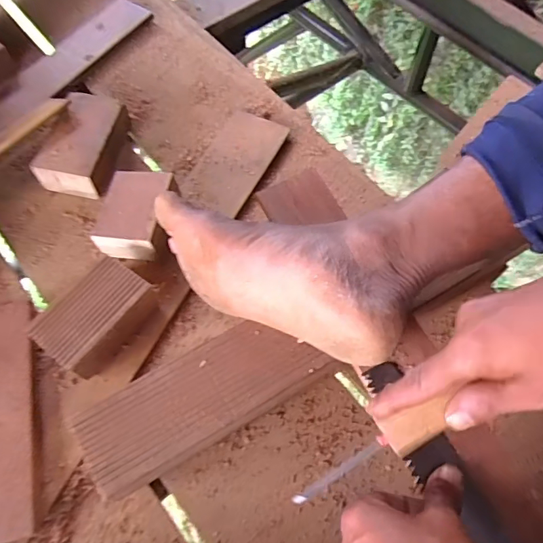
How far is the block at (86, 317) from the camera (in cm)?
47.2
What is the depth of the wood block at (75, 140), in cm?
57.0
